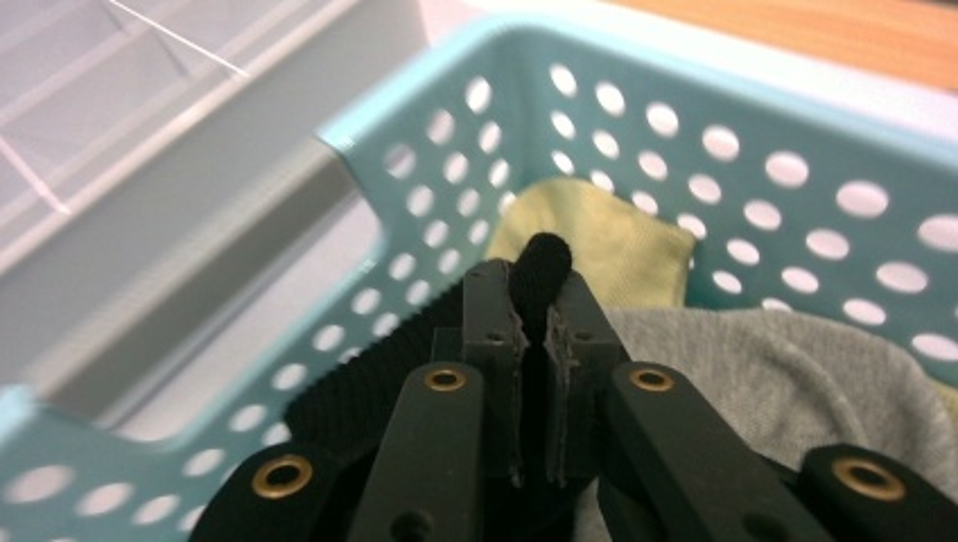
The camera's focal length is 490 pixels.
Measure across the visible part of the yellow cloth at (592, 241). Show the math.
Actual size ≈ 6.4 cm
Opposite edges: (507, 206), (686, 281)
Size in pixels = √((686 − 507)² + (281 − 206)²) = 194 px
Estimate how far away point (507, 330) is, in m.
0.083
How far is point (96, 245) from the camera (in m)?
0.136
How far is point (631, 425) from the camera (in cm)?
6.3
